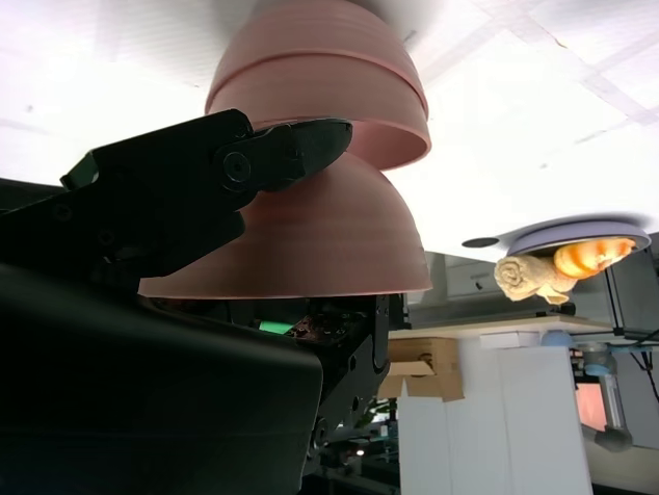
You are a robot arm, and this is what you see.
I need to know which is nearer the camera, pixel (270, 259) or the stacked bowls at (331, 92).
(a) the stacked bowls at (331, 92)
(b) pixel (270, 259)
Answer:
(b) pixel (270, 259)
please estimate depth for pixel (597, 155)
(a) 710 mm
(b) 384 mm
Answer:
(b) 384 mm
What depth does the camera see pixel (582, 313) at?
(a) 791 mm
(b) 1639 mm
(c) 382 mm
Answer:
(b) 1639 mm
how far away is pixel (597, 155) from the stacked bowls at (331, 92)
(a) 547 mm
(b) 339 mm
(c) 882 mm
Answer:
(b) 339 mm
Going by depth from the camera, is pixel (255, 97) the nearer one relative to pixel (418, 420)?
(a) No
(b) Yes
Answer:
(b) Yes
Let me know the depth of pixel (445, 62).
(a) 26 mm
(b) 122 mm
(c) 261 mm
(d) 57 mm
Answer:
(c) 261 mm
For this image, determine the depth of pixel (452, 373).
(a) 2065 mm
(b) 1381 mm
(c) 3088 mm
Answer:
(a) 2065 mm
